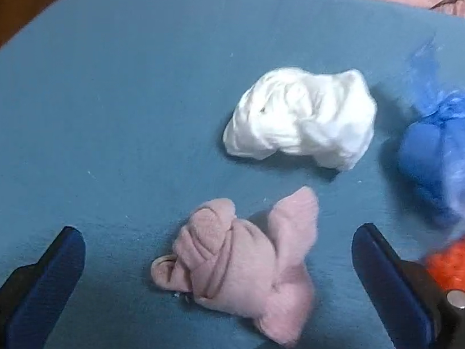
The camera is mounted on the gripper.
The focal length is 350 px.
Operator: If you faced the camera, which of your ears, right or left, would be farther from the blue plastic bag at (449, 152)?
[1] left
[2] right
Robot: 2
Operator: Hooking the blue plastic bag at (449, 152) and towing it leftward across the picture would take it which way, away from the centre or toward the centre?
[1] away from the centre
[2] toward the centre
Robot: 2
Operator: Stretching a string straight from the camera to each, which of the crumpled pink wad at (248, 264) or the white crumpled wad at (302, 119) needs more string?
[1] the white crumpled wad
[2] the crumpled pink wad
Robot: 1
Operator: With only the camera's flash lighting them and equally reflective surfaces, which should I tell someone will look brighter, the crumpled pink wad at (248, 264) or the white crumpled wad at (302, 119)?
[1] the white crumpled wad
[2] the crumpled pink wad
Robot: 2
